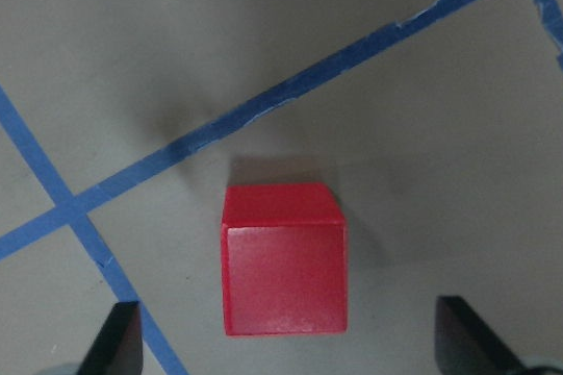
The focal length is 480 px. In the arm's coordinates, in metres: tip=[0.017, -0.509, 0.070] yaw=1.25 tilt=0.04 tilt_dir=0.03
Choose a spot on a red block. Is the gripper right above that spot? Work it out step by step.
Red block: pixel (282, 230)
Where the gripper would land: (278, 273)
Error right in the image: about 0.002 m
Error up in the image: about 0.017 m
Image right, in the arm's axes = (cos(yaw), sin(yaw)) = (cos(1.25), sin(1.25)) = (0.315, 0.949)
Image up, in the arm's axes = (-sin(yaw), cos(yaw)) = (-0.949, 0.315)
Move = error right * image right + error up * image up = 0.002 * (0.315, 0.949) + 0.017 * (-0.949, 0.315) = (-0.016, 0.007) m
New position = tip + move = (0.017, -0.509) + (-0.016, 0.007) = (0.001, -0.502) m
Length of the move = sqrt((-0.016)^2 + 0.007^2) = 0.017 m
Lined up (within 0.02 m)? 0.017 < 0.02, so yes
